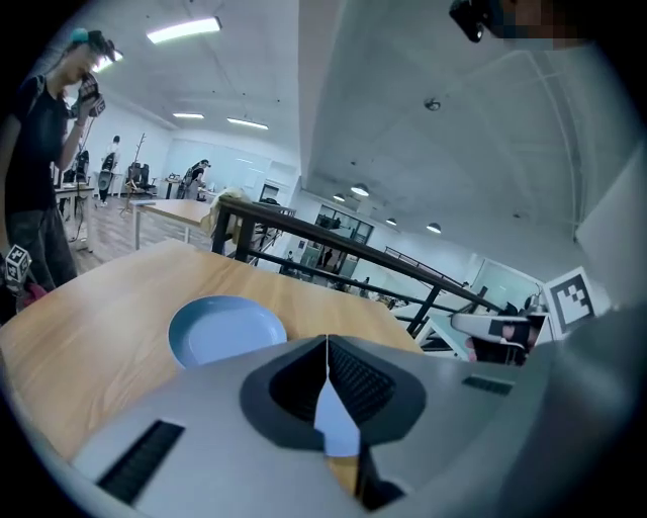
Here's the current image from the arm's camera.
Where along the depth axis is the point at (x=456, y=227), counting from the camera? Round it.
Its depth is about 412 cm.
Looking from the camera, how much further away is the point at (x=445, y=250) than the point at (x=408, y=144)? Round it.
The point at (x=445, y=250) is farther by 215 cm.
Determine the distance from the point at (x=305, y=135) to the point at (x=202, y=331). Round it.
Just about 255 cm.
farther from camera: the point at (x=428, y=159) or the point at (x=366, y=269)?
The point at (x=366, y=269) is the more distant one.
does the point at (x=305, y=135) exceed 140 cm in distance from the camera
yes
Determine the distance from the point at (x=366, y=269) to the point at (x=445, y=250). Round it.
About 366 cm, straight-line.
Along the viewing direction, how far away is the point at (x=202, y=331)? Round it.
I'd say 26 cm.
